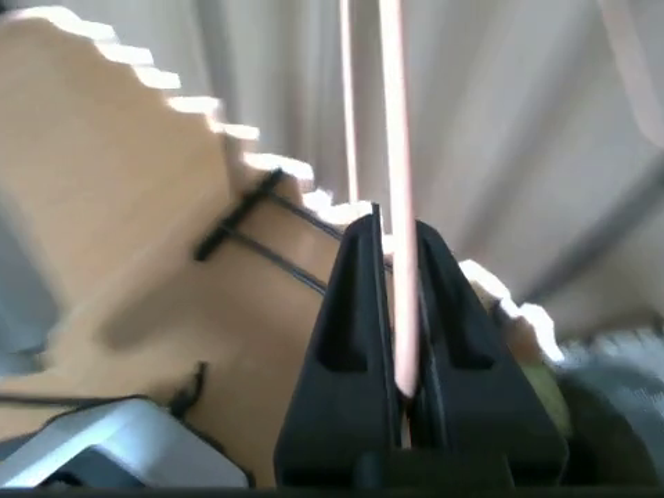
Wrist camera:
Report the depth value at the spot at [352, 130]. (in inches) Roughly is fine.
Roughly 42in from the viewpoint.
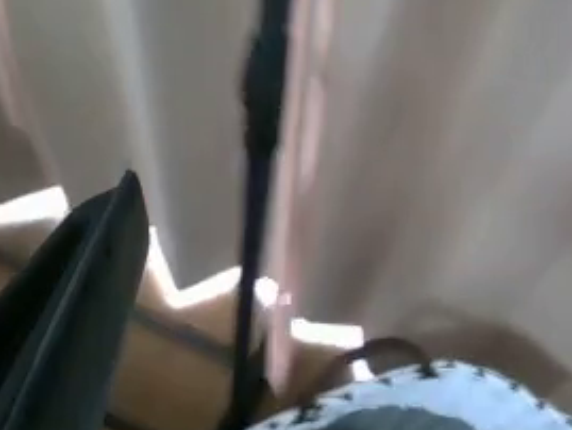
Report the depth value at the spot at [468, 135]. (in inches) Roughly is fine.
Roughly 24in from the viewpoint.
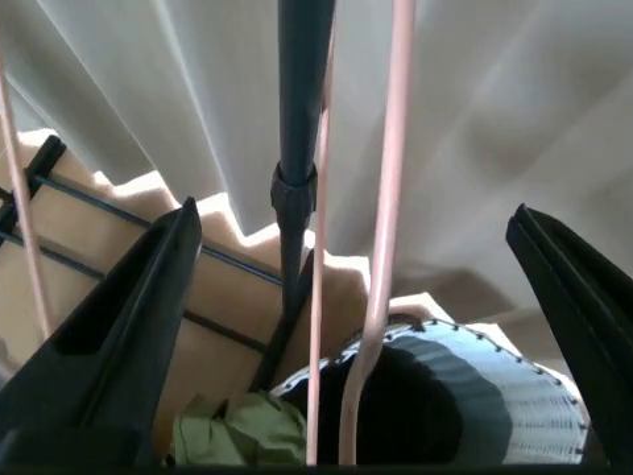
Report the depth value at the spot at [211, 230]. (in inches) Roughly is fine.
Roughly 44in from the viewpoint.
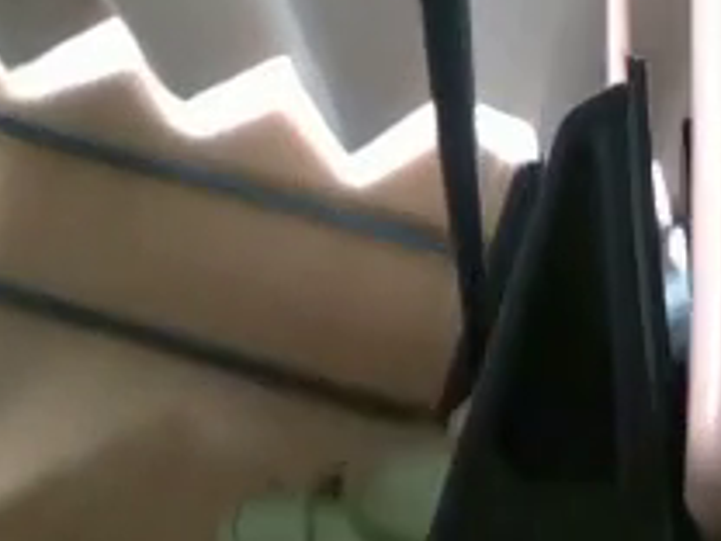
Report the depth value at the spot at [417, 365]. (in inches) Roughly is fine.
Roughly 45in from the viewpoint.
